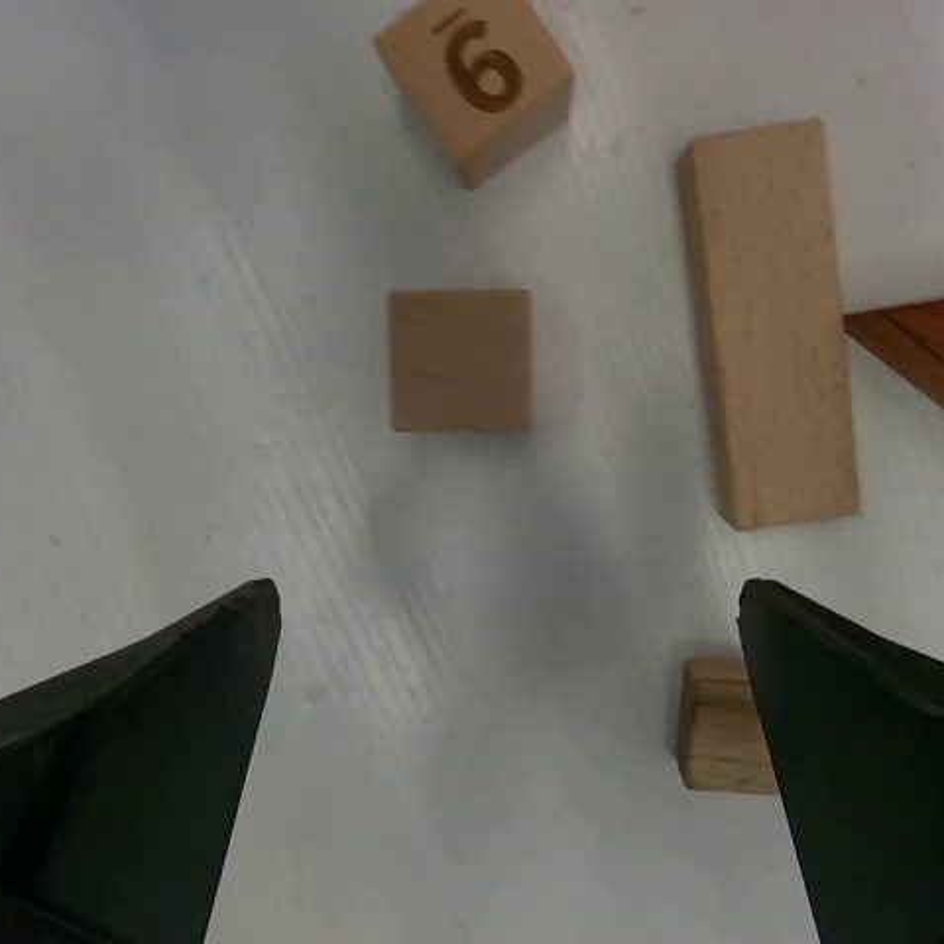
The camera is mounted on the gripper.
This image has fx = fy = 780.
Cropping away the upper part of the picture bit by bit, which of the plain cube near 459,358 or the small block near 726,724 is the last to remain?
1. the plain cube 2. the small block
2.
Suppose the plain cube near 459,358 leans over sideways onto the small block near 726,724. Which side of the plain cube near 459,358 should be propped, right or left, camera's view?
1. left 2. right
2.
